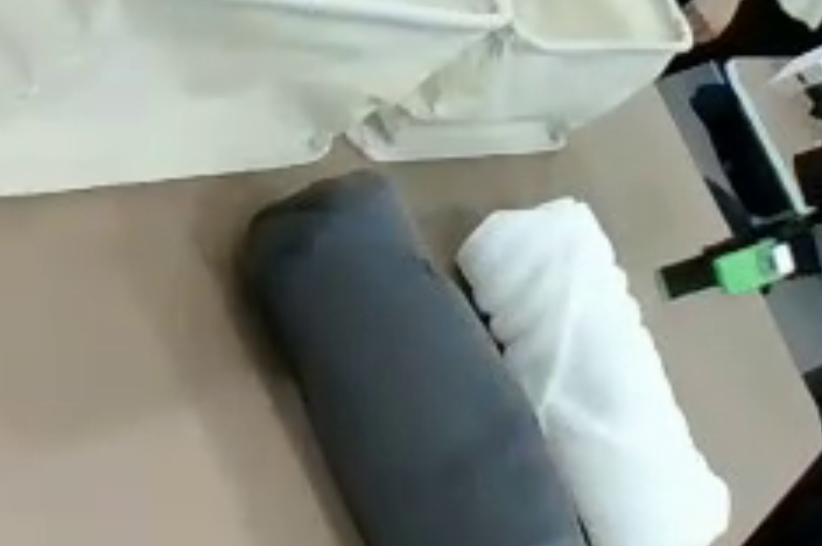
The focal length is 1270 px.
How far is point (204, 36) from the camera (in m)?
0.43
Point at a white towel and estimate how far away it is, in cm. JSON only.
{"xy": [543, 271], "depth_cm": 66.7}
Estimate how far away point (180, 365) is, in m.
0.50
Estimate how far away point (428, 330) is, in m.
0.52
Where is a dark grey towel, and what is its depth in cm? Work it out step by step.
Location: (424, 428)
Endpoints: (326, 454), (507, 369)
Apparent span = sqrt((507 - 326)^2 + (454 - 369)^2) = 200 px
True span: about 8.4 cm
Distance from the camera = focal length * true span / apparent span = 1270 * 8.4 / 200 = 53.3 cm
